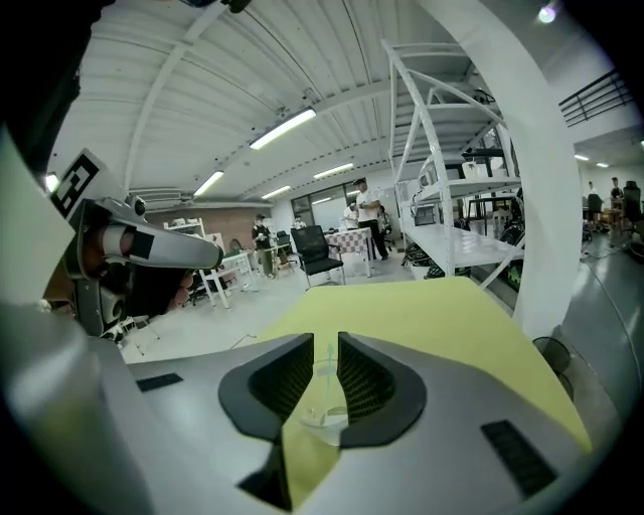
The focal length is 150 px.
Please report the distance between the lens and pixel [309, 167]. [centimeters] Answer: Estimated at 394.5 centimeters.
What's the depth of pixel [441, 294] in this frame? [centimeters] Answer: 39.1 centimeters, roughly.
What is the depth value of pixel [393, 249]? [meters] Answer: I'd say 3.726 meters.
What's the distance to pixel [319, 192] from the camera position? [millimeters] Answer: Roughly 4601 millimeters.
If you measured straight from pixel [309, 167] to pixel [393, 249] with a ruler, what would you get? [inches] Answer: They're about 128.4 inches apart.
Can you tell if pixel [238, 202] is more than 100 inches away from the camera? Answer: Yep
